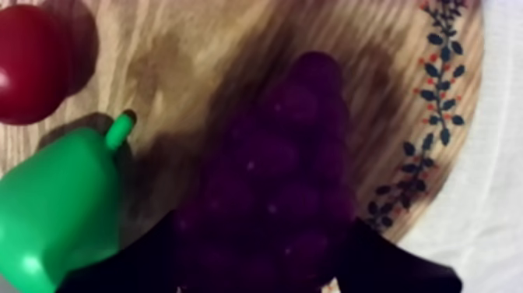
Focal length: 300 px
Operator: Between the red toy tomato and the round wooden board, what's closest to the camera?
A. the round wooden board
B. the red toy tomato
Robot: B
